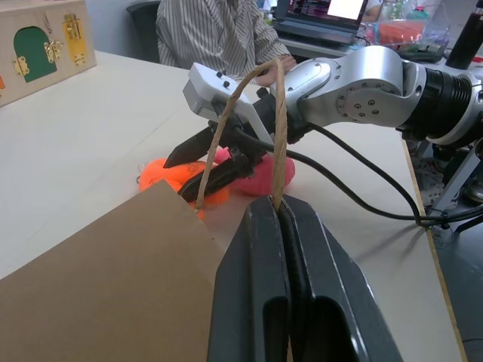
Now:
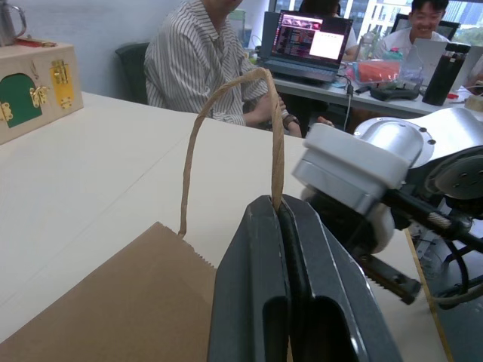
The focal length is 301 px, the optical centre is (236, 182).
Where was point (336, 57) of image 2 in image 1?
[355, 17]
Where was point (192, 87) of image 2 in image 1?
[204, 47]
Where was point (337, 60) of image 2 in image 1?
[357, 21]
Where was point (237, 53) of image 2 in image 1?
[251, 12]
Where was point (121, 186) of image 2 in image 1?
[136, 140]
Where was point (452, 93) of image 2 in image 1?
[479, 56]
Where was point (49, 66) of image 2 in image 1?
[62, 20]
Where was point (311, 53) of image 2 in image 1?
[329, 13]
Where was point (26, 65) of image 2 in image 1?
[39, 18]
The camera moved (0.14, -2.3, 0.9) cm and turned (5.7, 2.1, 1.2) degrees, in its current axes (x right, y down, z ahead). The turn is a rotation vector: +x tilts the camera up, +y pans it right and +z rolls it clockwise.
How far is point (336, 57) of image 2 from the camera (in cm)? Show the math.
Same point in image 1: (355, 17)
Lens distortion: small
Corrected for the turn = (355, 17) rotated by (-5.7, -2.1, -1.2) degrees = (334, 54)
Disparity in y = 54 − 57 = -3 px, too small to triangulate
Depth by eye ≈ 120.1 cm
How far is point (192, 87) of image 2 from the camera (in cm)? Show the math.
Same point in image 1: (204, 47)
Lens distortion: small
Corrected for the turn = (204, 47) rotated by (-5.7, -2.1, -1.2) degrees = (192, 82)
Disparity in y = 82 − 87 = -5 px, too small to triangulate
Depth by eye ≈ 102.5 cm
